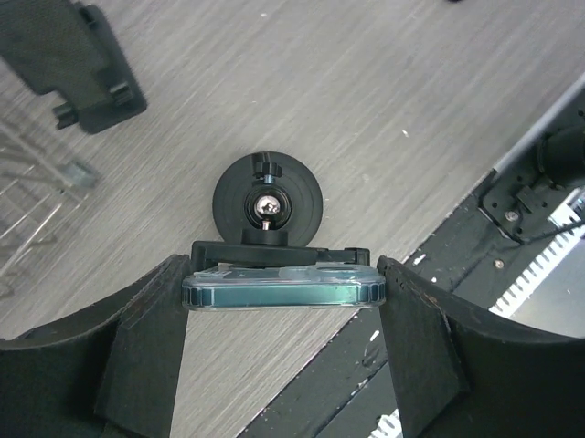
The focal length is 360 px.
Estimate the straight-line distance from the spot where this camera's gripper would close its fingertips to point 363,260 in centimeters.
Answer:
5.5

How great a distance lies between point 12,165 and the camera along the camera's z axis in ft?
1.162

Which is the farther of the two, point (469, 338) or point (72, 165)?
point (72, 165)

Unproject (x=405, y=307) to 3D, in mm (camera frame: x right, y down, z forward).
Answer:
(34, 26, 108)

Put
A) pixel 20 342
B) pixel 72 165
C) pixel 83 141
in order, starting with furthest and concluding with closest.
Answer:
pixel 83 141 → pixel 72 165 → pixel 20 342

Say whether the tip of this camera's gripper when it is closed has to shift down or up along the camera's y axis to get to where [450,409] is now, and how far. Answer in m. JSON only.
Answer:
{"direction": "down", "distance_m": 0.024}

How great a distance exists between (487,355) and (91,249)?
382 millimetres

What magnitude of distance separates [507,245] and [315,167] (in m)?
0.227

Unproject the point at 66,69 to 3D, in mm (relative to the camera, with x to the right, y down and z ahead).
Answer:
(-183, -122, 286)

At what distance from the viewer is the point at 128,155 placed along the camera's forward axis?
36.2 centimetres

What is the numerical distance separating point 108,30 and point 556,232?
501 mm

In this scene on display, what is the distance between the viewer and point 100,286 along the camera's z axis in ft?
1.190

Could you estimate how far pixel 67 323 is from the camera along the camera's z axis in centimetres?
7.9

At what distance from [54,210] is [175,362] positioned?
0.319 m

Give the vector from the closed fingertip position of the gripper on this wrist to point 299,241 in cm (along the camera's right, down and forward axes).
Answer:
(1.0, 0.3, 21.9)

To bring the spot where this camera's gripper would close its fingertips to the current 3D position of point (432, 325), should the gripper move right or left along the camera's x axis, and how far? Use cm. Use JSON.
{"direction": "right", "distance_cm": 3.8}

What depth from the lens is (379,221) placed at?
383 mm

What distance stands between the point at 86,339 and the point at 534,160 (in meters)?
0.444

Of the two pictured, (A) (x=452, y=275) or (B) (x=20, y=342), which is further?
(A) (x=452, y=275)

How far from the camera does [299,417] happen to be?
1.244 feet

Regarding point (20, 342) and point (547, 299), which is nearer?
point (20, 342)

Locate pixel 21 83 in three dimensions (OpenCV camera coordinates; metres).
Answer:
(-0.270, -0.137, 0.353)

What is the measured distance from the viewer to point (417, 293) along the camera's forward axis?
100 mm

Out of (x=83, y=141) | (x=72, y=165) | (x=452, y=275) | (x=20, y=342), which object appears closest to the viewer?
(x=20, y=342)

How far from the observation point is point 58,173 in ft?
1.020

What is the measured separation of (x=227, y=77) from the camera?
36.8 centimetres

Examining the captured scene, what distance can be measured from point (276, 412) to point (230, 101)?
1.083ft
